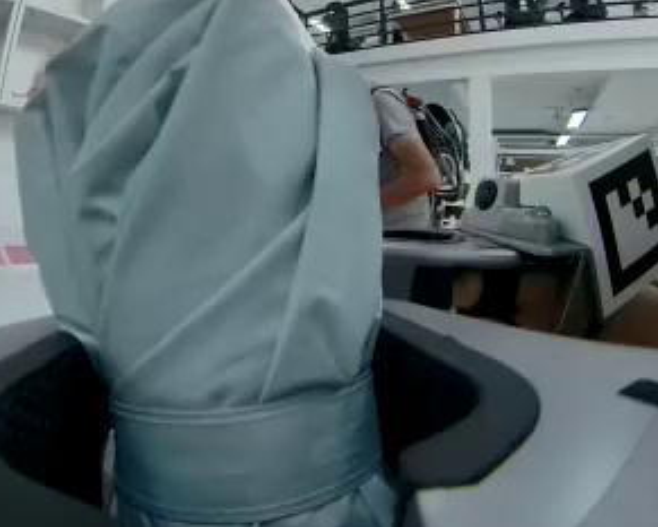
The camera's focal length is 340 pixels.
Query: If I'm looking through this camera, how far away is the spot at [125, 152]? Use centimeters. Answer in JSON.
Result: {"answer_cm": 6.6}
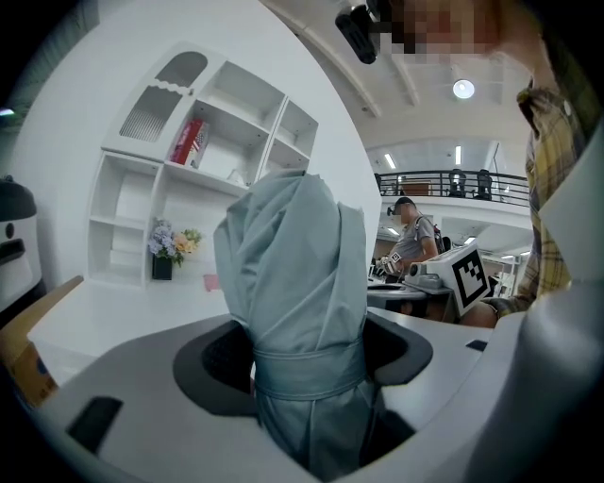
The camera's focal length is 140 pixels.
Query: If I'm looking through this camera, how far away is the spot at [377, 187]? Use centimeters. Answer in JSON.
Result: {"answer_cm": 205.7}
